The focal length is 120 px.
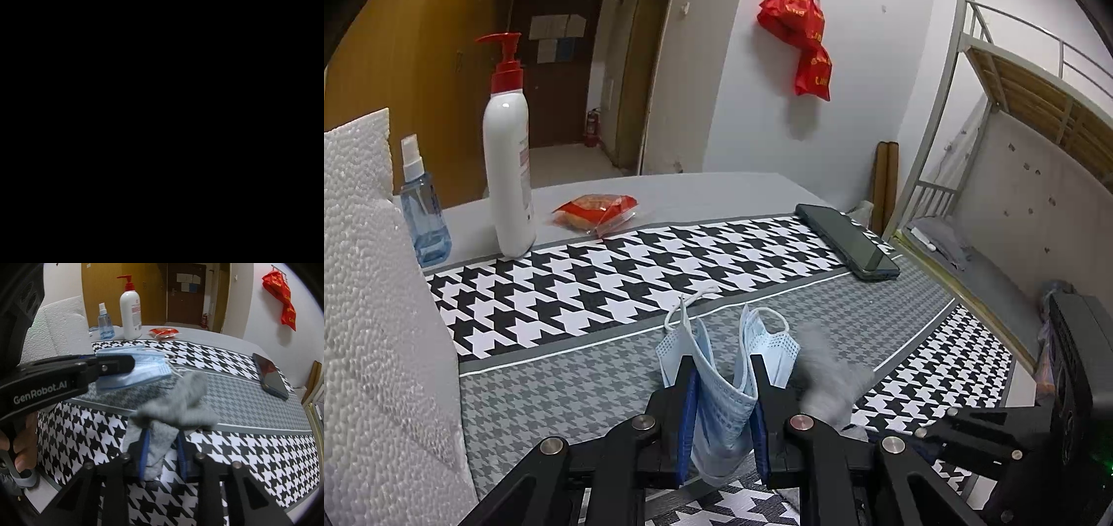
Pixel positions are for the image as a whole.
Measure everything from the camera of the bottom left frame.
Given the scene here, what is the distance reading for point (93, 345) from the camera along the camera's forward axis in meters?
0.318

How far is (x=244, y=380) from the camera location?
19.6cm

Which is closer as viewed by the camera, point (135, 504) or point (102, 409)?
point (135, 504)

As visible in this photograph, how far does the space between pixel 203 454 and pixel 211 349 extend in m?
0.273

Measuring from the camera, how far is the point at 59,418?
0.140 meters

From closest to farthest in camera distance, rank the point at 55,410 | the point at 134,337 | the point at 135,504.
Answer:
the point at 135,504, the point at 55,410, the point at 134,337

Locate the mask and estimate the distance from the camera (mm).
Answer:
[137, 372], 123 mm

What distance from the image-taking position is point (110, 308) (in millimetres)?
1036

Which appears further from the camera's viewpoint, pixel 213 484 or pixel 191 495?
pixel 191 495

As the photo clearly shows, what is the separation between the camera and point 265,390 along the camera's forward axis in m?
0.176

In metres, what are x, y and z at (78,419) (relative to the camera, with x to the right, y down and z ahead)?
(-0.116, 0.026, 0.141)

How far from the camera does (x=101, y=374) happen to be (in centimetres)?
9.3

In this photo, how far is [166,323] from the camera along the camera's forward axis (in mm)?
2983

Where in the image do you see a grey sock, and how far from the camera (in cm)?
(178, 402), 12.1 cm

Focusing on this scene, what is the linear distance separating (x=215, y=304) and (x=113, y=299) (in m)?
2.101

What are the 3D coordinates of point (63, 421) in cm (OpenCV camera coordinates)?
(-14.6, 3.1, 13.7)

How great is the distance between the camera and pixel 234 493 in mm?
46

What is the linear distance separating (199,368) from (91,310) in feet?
5.443

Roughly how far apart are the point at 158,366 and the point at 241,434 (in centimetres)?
13.0
